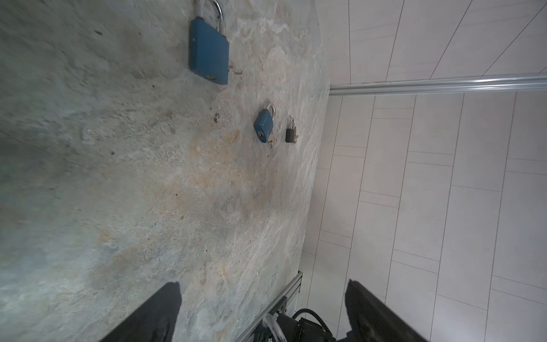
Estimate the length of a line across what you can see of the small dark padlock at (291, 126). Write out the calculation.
True size ≈ 5.1 cm
Edge pixels: (291, 142), (292, 118)
Size in pixels = √((292 - 291)² + (142 - 118)²) = 24 px
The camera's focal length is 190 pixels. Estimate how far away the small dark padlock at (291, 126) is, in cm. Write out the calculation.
Distance from the camera = focal length × true size / size in pixels = 190 × 5.1 / 24 = 40.4 cm
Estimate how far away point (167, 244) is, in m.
0.187
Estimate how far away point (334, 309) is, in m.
0.728
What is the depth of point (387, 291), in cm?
66.5
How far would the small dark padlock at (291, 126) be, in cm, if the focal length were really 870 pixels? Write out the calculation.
Distance from the camera = focal length × true size / size in pixels = 870 × 5.1 / 24 = 184.9 cm
